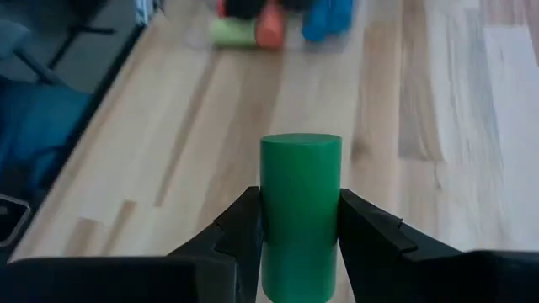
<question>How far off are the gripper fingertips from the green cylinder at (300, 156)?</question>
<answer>2.8 centimeters.</answer>
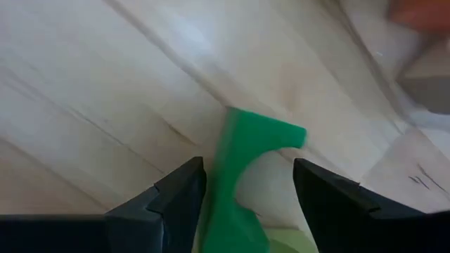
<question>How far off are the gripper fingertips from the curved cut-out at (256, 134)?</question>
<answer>2.8 centimeters.</answer>
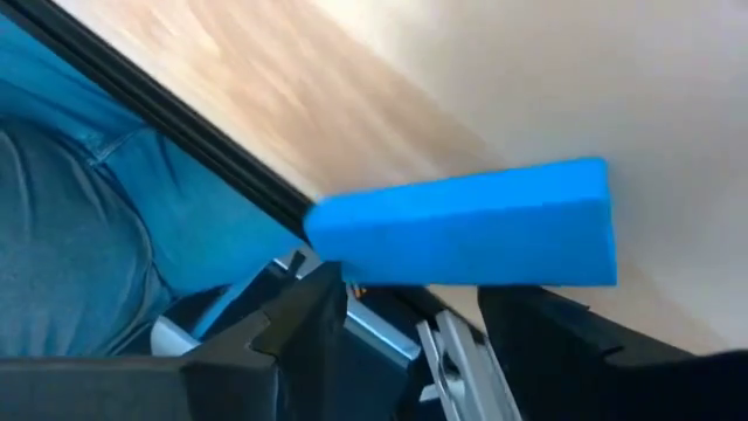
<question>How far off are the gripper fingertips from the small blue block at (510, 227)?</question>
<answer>3.8 centimeters.</answer>
